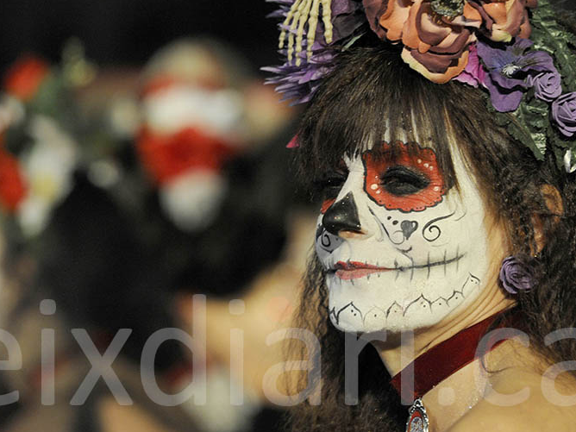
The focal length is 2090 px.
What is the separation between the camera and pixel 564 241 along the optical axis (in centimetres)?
406

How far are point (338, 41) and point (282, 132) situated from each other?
15.2 ft

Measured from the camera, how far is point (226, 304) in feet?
29.3

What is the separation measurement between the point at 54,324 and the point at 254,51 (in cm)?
159

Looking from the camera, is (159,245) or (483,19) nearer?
(483,19)

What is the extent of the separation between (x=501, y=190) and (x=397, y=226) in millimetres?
212

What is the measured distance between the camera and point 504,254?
405cm

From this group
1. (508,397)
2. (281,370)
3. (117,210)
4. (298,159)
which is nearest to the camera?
(508,397)

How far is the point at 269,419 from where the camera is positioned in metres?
8.88

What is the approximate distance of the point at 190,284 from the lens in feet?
29.7

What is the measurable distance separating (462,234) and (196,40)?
5.38 meters

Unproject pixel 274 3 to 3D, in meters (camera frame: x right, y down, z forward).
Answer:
(-0.05, -0.87, 8.59)

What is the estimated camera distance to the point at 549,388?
3.75 m

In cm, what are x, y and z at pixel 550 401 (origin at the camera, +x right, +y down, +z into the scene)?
(46, 32, 365)

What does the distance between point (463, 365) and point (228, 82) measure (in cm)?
520

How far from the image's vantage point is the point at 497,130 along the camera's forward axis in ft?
13.1

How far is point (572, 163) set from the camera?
3991mm

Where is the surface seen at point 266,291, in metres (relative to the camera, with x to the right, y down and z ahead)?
(-0.09, 0.32, 8.80)

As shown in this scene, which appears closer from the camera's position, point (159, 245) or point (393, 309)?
point (393, 309)

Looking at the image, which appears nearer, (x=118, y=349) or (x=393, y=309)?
(x=393, y=309)

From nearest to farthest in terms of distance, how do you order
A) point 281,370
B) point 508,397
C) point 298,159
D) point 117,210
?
point 508,397, point 298,159, point 281,370, point 117,210

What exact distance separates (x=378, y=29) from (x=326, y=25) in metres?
0.21

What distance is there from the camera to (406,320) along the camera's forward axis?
3961 mm
